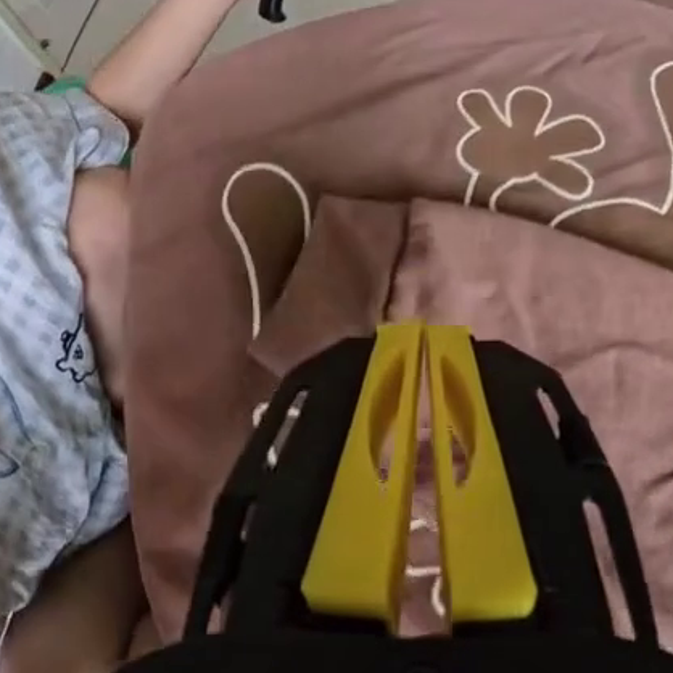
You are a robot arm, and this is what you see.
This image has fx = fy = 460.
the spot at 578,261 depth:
0.230 meters
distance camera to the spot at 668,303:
0.208 meters
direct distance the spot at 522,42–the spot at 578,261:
0.217 meters
